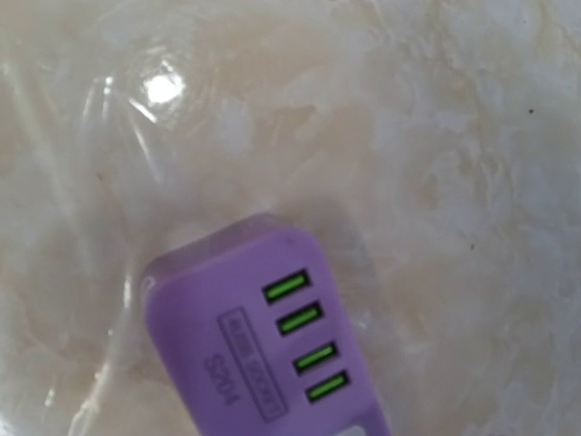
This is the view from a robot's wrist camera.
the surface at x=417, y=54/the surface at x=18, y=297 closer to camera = the surface at x=18, y=297
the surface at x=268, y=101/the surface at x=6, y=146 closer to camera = the surface at x=6, y=146
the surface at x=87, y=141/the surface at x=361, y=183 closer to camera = the surface at x=87, y=141
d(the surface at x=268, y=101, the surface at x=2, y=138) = 8.0 cm
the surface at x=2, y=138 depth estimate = 12.7 cm
